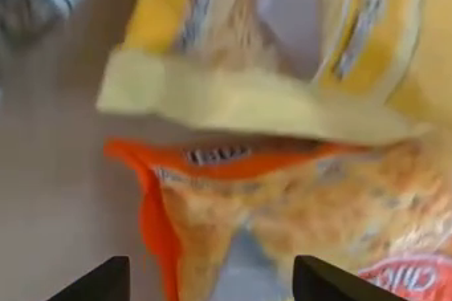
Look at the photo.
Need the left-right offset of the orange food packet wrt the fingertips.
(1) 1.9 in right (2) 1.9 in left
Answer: (1) 1.9 in right
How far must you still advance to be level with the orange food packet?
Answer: 0.8 in
